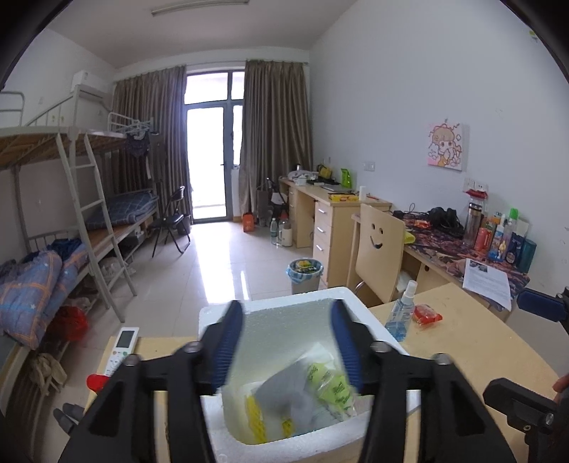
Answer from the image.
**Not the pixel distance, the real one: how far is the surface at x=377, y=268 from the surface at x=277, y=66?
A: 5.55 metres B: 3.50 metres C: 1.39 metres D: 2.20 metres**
B

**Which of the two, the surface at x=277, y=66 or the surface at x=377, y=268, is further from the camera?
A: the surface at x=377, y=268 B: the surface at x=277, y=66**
B

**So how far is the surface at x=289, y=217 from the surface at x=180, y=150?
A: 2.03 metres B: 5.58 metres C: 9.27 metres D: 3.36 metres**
A

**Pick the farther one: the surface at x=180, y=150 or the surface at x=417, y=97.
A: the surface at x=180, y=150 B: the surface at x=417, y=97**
A

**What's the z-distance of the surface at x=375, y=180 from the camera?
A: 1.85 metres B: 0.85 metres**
A

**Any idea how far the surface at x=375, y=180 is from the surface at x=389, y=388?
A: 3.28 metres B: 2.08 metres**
B

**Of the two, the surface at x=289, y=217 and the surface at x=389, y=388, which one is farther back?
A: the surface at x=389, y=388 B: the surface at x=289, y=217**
B

